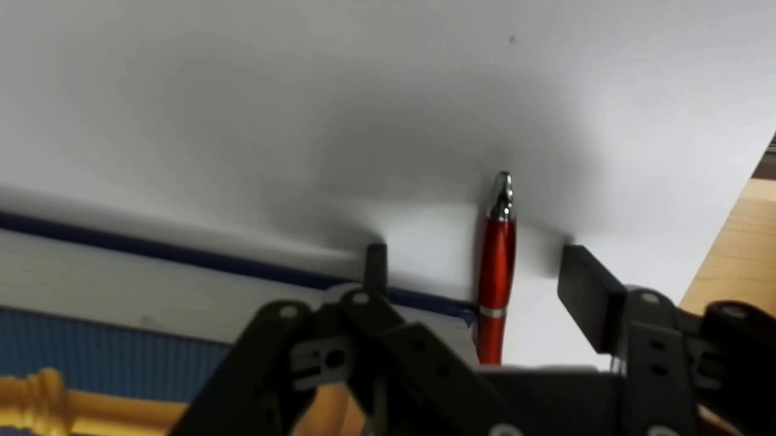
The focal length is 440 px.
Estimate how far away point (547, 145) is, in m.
0.14
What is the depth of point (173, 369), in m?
0.14
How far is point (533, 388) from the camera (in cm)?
9.1
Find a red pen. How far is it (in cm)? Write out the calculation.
Pixel: (497, 260)
Opposite edges: (480, 266), (514, 269)
Span in pixels = √((514 − 480)² + (269 − 266)²) = 34 px
Physical span ≈ 1.2 cm
Depth = focal length × physical span ÷ span in pixels = 440 × 1.2 ÷ 34 = 15.5 cm
